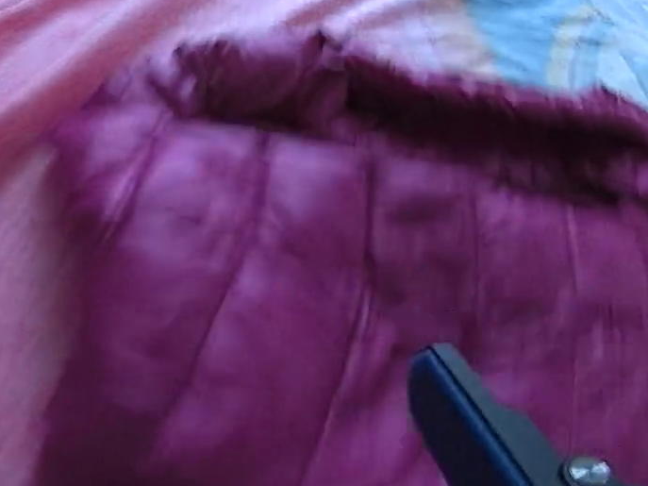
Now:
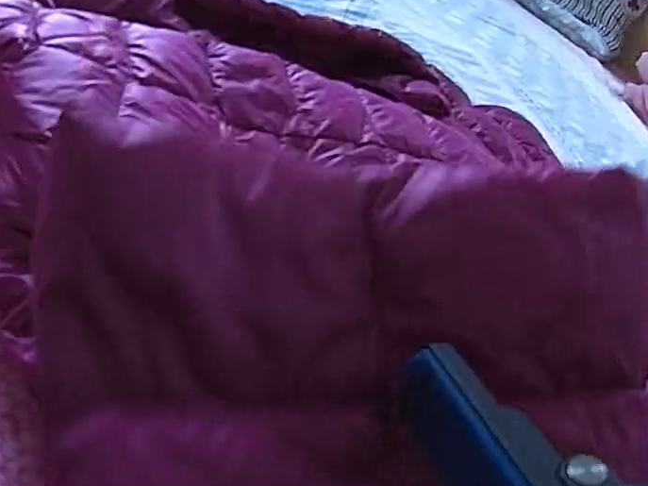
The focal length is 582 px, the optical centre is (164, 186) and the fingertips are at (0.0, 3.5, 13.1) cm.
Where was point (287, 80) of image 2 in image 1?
[471, 215]
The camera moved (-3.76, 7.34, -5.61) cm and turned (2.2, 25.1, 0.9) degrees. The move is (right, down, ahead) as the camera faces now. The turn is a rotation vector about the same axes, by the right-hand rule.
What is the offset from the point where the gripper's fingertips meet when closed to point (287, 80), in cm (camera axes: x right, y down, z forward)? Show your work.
Match in image 1: (471, 215)
Lens distortion: large, but it mostly cancels out here
Corrected for the turn = (471, 215) rotated by (-2.2, -25.1, -0.9) degrees = (192, 231)
Shift in y = 231 − 80 = 151 px
Pixels from centre = 231 − 186 = 45 px
Depth = (focal length × move down − pixels from centre × move ahead) / shift = (582 × 7.34 − 45 × (-5.61)) / 151 = (4271.88 − (-252.45)) / 151 = 4524.33 / 151 = 30.0 cm
Right of the camera ≈ 6.5 cm
Down from the camera ≈ -5.6 cm
From the fingertips = (right, down, depth) − fingertips = (6.5, -5.6, 30.0) − (0.0, 3.5, 13.1) = (6.5, -9.1, 16.9) cm
Between the fingers? no
